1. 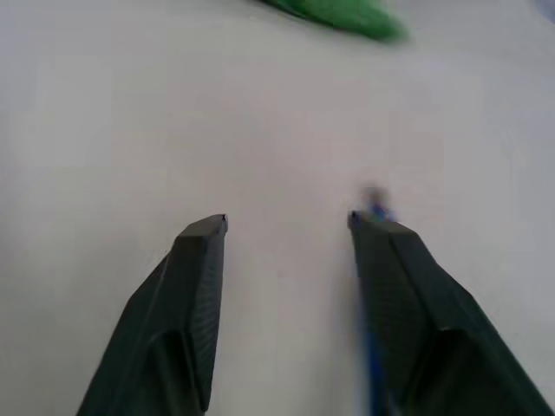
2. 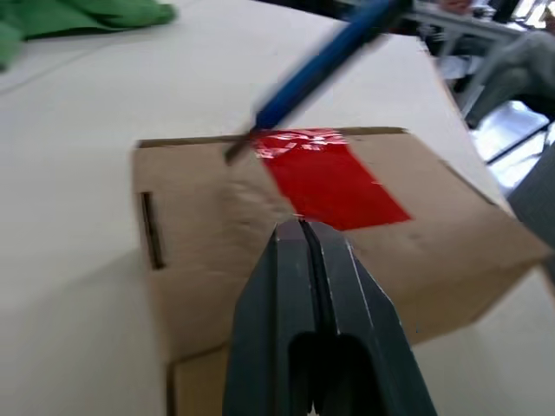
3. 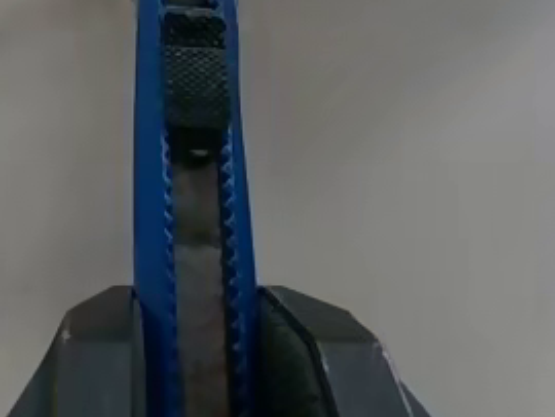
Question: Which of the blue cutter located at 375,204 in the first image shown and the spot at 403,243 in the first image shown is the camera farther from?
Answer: blue cutter located at 375,204 in the first image shown

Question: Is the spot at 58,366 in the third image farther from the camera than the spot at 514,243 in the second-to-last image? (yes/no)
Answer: No

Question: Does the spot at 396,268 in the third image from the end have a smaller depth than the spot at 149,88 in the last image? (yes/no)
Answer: Yes

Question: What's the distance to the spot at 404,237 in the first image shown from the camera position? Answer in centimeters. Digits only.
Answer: 7.3

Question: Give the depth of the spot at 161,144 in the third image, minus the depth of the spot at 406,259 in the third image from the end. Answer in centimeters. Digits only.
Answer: 3.4

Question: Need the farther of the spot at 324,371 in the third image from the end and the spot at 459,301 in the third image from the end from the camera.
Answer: spot at 324,371 in the third image from the end

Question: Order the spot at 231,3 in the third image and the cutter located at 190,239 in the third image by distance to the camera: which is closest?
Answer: cutter located at 190,239 in the third image

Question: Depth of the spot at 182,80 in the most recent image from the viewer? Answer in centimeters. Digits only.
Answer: 10.8

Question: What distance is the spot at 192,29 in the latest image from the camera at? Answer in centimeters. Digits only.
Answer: 11.4

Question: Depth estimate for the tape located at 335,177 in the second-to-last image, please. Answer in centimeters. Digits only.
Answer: 14.5

